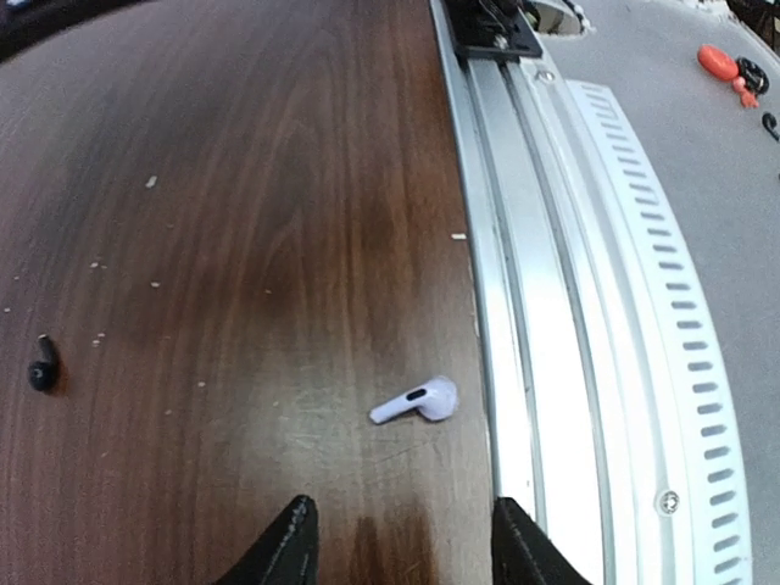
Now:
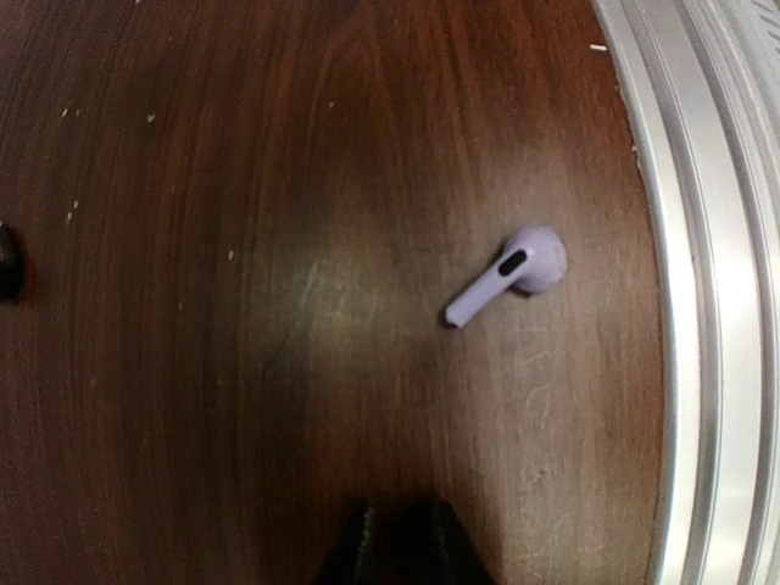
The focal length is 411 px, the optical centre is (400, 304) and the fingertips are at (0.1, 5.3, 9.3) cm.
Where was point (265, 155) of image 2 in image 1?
[226, 322]
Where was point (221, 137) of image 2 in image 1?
[199, 306]
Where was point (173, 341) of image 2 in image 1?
[161, 433]
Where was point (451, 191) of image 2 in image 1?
[337, 353]
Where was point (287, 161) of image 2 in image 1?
[239, 328]
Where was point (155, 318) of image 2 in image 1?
[150, 418]
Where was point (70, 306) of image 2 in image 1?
[91, 402]
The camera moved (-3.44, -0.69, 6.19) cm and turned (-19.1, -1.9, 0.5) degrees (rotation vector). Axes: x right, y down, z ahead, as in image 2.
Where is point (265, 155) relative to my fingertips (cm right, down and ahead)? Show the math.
Match in image 1: (226, 322)
Lens distortion: too large to triangulate
Estimated depth ≈ 10.6 cm
Right of the camera ≈ -3.8 cm
Down from the camera ≈ -4.2 cm
Offset = (right, down, depth) - fingertips = (-3.8, -4.2, 10.6) - (0.1, 5.3, 9.3) = (-3.9, -9.5, 1.3) cm
Between the fingers? no
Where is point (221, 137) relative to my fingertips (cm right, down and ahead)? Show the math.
Match in image 1: (199, 306)
Lens distortion: too large to triangulate
Estimated depth ≈ 10.8 cm
Right of the camera ≈ -5.4 cm
Down from the camera ≈ -5.0 cm
Offset = (right, down, depth) - fingertips = (-5.4, -5.0, 10.8) - (0.1, 5.3, 9.3) = (-5.5, -10.3, 1.5) cm
Between the fingers? no
